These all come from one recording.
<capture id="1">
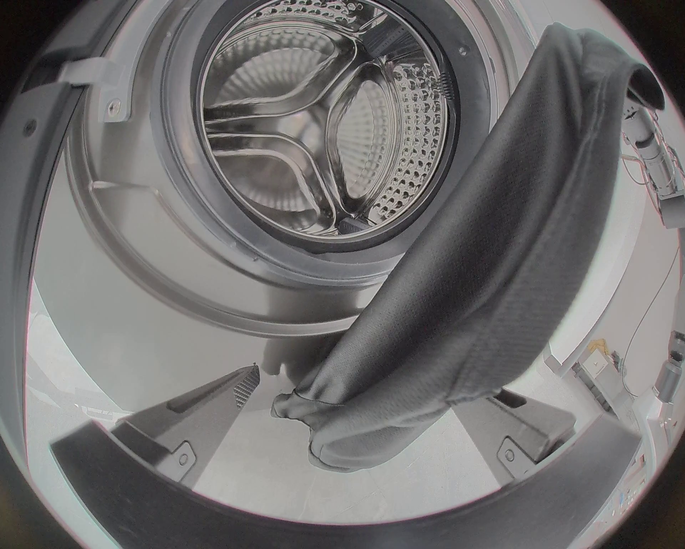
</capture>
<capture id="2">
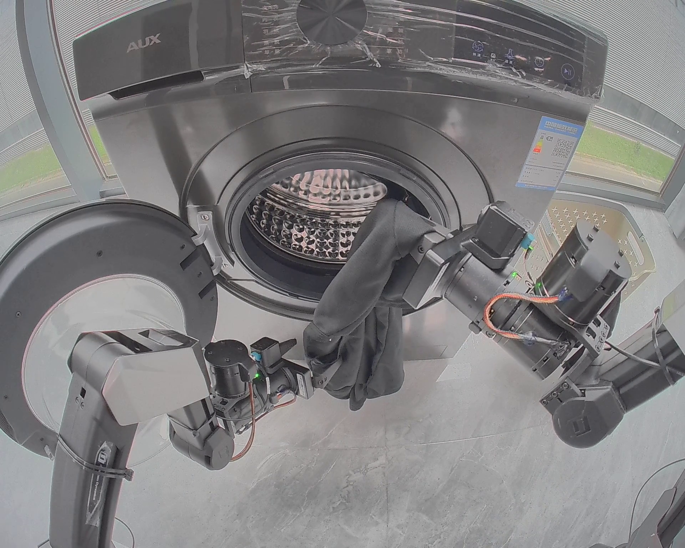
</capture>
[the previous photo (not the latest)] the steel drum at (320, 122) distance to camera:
0.316 meters
